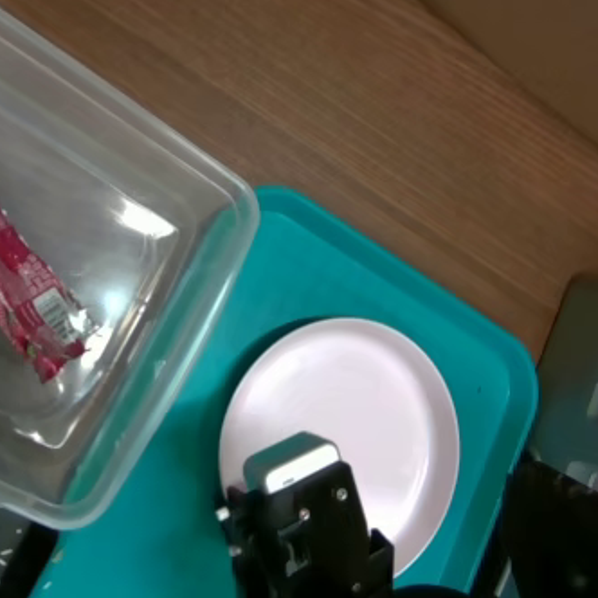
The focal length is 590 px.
The gripper's remaining advance to be level with the red wrapper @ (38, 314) is 20.8 cm.
The lateral correction needed for the red wrapper is to the left.
Along where the gripper points, the separation between its tips and the round plate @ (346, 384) is 27.1 cm.
With respect to the gripper tips, the lateral displacement of the round plate is 8.4 cm right.
